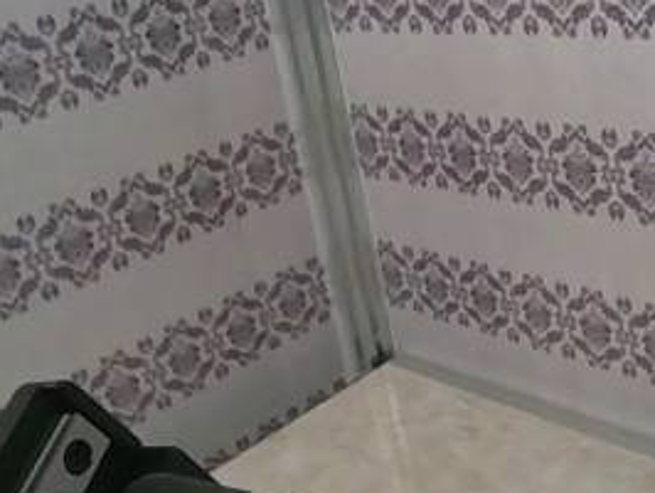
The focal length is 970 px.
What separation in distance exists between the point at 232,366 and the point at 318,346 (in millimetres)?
97

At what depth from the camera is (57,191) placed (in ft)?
2.532

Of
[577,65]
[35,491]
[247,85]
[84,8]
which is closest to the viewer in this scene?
[35,491]

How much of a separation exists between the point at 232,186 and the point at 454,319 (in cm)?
23.1

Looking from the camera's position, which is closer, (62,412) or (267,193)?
(62,412)

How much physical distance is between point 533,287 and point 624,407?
0.402 feet

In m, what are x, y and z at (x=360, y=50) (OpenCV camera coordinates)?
(0.030, -0.169, 0.844)

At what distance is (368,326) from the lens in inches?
38.05

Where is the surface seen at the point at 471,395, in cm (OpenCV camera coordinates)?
(12.6, 13.0, 83.4)

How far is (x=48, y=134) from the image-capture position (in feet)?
2.490

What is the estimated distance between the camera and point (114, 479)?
174 millimetres

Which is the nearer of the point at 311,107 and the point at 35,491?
the point at 35,491

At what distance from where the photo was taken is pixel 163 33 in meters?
0.802

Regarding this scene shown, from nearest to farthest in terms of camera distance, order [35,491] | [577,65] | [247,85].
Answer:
[35,491] → [577,65] → [247,85]

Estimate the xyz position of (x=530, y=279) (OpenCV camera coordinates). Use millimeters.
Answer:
(168, 27, 787)

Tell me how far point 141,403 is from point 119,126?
0.232 meters

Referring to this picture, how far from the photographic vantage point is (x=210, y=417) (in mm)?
892

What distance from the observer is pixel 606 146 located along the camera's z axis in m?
0.675

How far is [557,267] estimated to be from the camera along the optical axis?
2.479 feet

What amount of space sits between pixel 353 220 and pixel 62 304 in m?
0.277

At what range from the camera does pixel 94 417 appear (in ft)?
0.567

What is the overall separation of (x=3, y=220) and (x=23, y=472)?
0.616m

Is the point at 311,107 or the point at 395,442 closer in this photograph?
the point at 395,442
